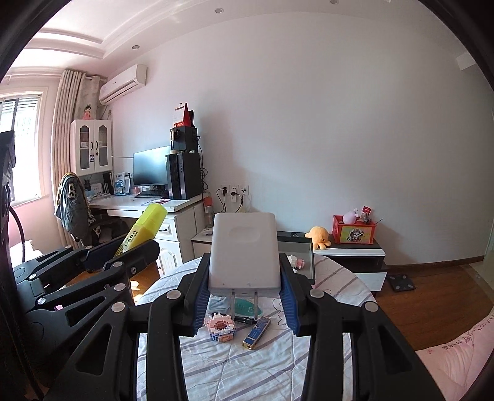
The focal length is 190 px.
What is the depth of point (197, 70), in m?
1.466
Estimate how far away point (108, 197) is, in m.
1.854
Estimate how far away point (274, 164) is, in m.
1.507
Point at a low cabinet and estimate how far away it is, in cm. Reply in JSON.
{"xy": [352, 259], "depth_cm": 118.1}
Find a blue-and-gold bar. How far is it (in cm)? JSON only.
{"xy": [256, 333], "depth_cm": 29.0}
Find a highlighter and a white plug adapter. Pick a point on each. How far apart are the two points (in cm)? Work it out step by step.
Highlighter: at (142, 228), depth ≈ 13.9 cm
White plug adapter: at (244, 251), depth ≈ 10.2 cm
Gap across the image ≈ 8.3 cm
Depth gap = 13.9 - 10.2 = 3.7 cm
Total distance = √(gap across the image² + depth gap²) = √(8.3² + 3.7²) = 9.1 cm
